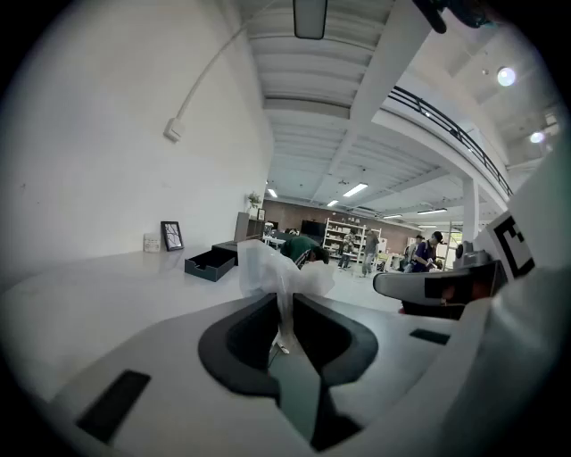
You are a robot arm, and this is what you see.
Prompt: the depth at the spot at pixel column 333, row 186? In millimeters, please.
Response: The depth is 3713 millimeters.

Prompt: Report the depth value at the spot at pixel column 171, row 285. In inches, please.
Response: Its depth is about 12.1 inches.

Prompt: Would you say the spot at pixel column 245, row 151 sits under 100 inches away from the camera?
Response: Yes.

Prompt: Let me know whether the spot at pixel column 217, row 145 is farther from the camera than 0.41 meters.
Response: Yes.

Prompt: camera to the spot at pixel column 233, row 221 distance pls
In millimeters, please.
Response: Maybe 1351 millimeters.

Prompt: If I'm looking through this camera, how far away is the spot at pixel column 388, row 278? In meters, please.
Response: Its depth is about 0.123 meters.

